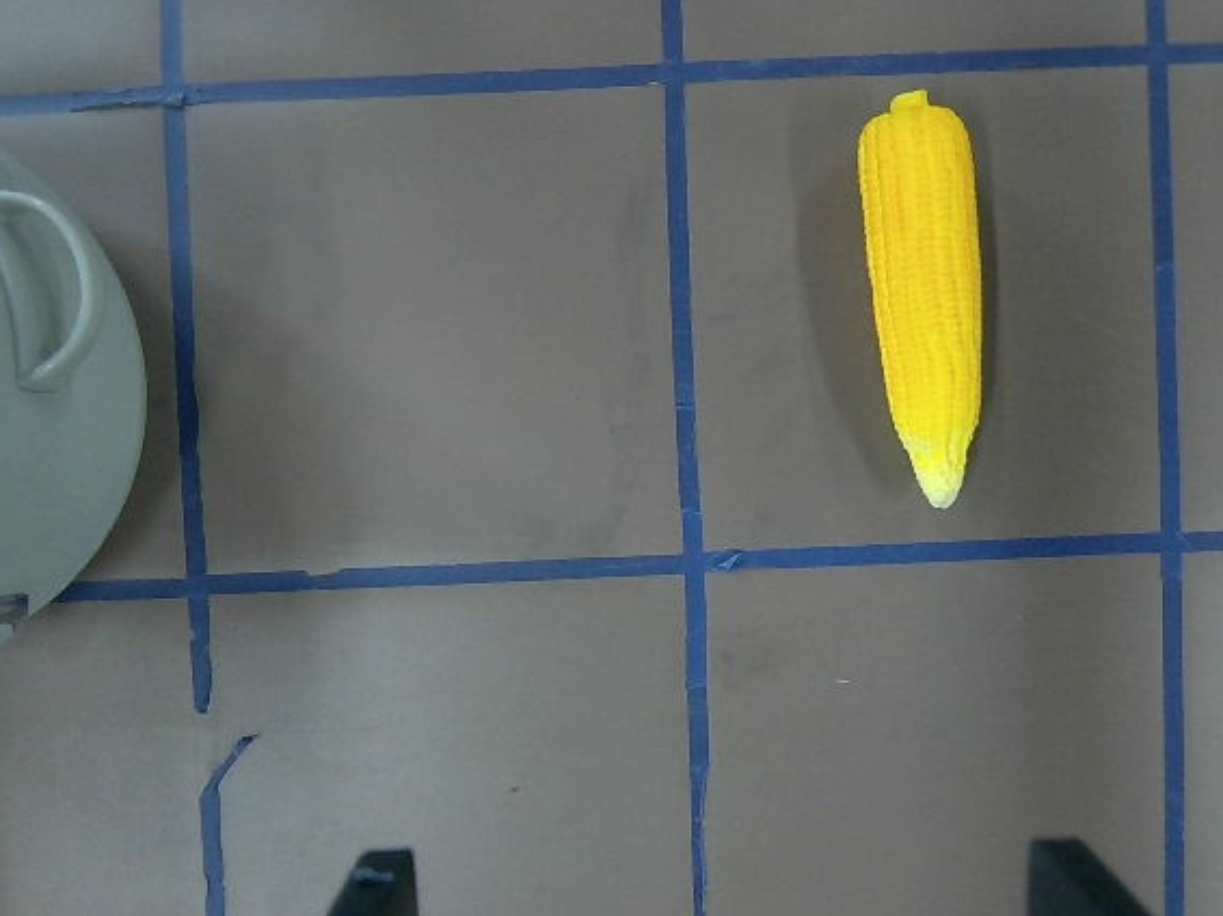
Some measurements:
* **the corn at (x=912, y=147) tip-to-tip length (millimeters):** 187
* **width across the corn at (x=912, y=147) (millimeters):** 46
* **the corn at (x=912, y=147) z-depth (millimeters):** 441
